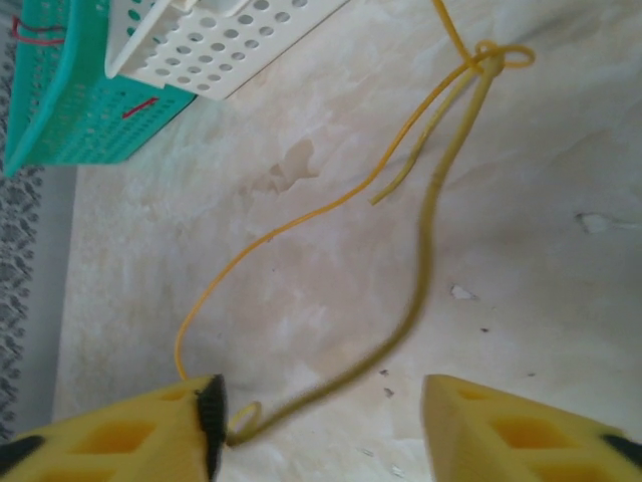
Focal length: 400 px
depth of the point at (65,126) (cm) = 32.5
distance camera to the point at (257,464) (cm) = 23.0
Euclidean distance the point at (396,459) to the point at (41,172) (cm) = 70.7
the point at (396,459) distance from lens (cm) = 16.7
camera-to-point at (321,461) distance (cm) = 19.6
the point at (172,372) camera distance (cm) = 31.7
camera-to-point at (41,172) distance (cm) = 63.5
